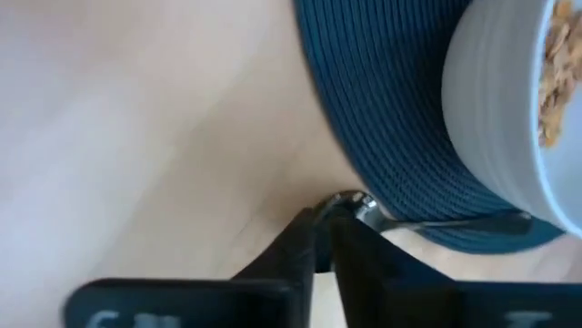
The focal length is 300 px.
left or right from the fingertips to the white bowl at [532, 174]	right
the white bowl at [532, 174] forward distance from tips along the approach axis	0.008m
